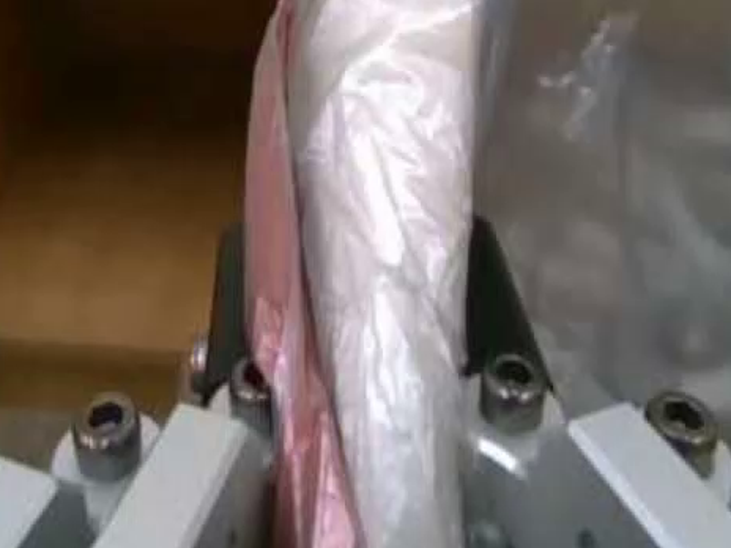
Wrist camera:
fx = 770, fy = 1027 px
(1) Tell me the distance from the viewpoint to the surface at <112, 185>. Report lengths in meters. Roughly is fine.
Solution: 0.60 m
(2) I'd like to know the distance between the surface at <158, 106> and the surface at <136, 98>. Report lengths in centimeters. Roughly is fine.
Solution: 2 cm
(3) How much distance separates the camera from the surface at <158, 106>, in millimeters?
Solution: 666 mm
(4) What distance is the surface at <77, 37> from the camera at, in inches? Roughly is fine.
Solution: 28 in
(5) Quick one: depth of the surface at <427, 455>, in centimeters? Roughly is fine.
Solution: 10 cm
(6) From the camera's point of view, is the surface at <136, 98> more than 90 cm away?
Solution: No
